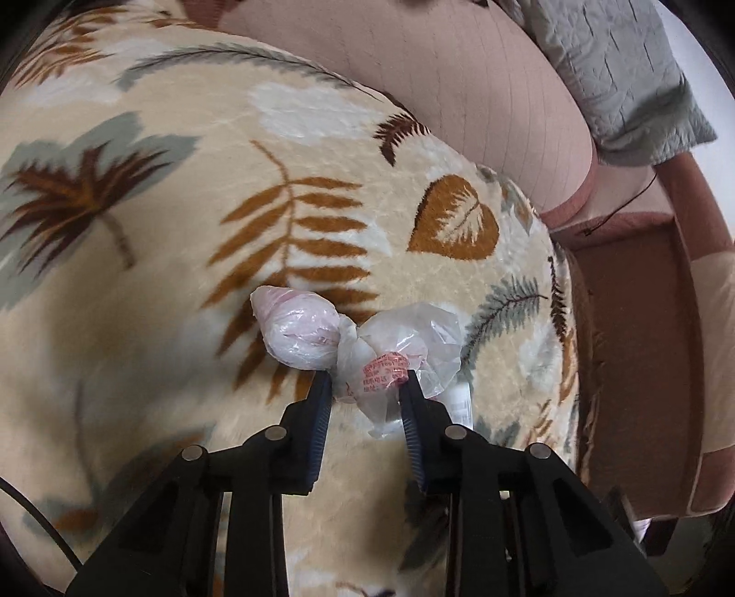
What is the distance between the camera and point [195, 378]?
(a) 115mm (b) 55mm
a

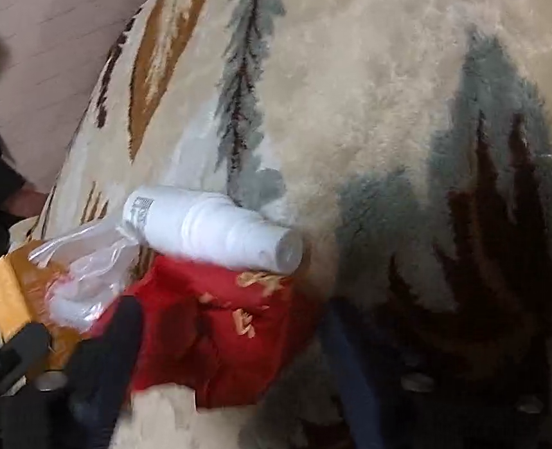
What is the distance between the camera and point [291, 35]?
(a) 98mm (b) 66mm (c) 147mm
c

